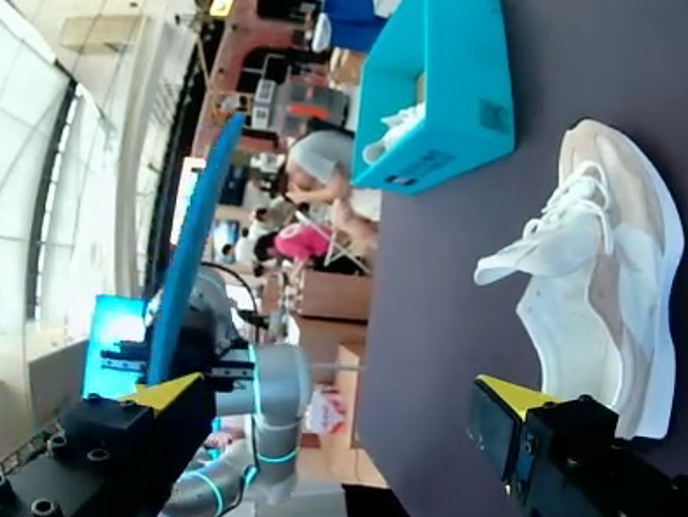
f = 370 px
How far away does the surface at <206, 100> sit from the point where this was shot? Report lengths in feet. -> 21.3
Based on this photo, what's the distance between the surface at <82, 227> and the surface at <206, 100>? Report lengths in feet. -> 11.3
Give an estimate of the distance between the surface at <575, 327> and the surface at <206, 7>. Report lengths in feet. -> 23.3
I want to know how far the surface at <206, 7> is from the camera. Report lengths in feet. -> 16.7
If I'm looking through this camera, how far away is the surface at <82, 227>? Report lengths in feet. -> 17.3
Estimate the distance from the camera to the surface at <475, 329>. Report lengths in feet. -> 1.7
For this image, is the camera closer to the surface at <385, 128> or not, when compared with the surface at <365, 21>? -> Yep
